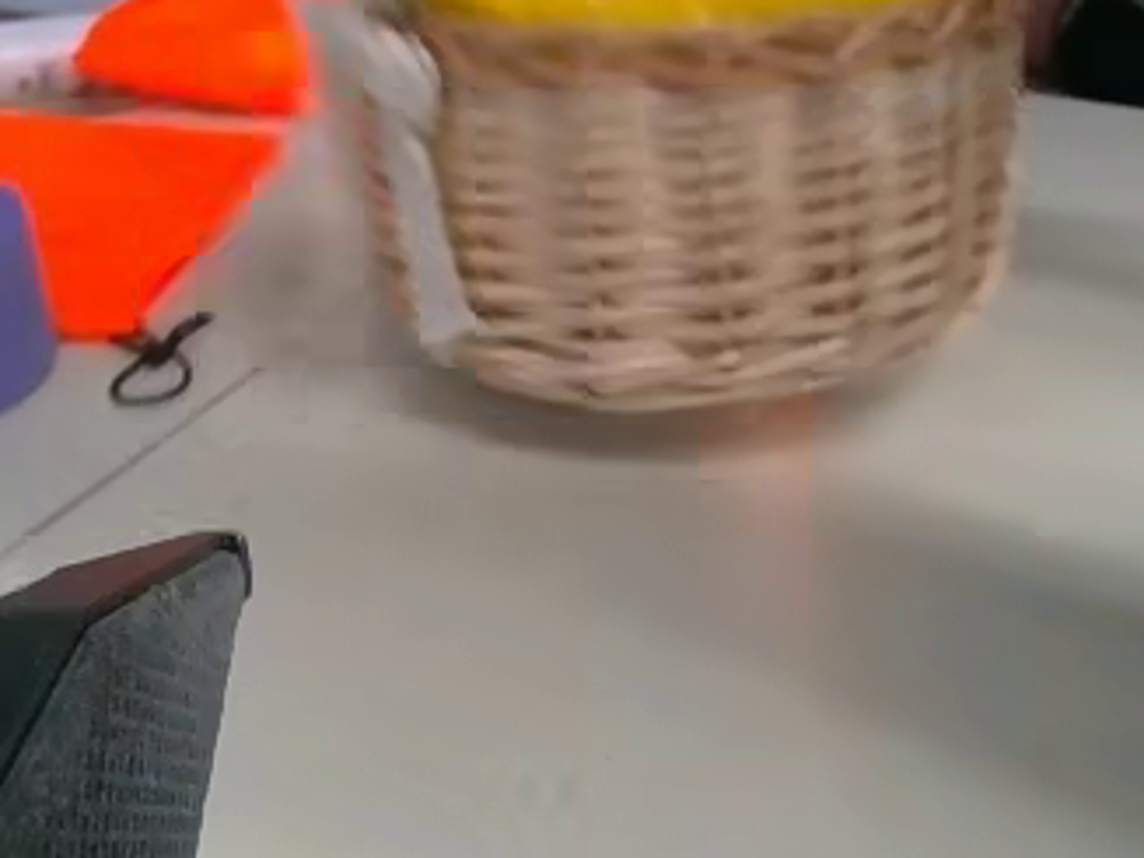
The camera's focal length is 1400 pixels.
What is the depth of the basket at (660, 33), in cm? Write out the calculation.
Actual size: about 18.4 cm
Edge pixels: (336, 17), (1021, 52)
Size in the image = sqrt((1021 - 336)^2 + (52 - 17)^2) = 686 px
Distance from the camera = focal length * actual size / size in the image = 1400 * 18.4 / 686 = 37.6 cm
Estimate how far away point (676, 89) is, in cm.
33.0
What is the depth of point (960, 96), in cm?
36.0
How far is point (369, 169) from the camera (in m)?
0.368
